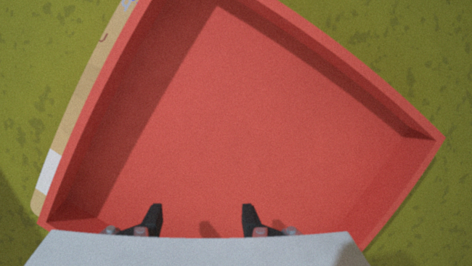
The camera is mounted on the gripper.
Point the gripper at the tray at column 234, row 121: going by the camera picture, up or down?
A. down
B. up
B
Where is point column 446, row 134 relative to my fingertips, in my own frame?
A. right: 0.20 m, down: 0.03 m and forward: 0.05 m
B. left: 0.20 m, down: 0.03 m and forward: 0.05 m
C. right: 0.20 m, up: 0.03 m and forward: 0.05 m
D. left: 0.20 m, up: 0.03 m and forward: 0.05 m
C
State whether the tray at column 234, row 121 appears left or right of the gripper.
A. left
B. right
B
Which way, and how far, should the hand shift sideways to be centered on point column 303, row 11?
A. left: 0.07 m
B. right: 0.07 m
B
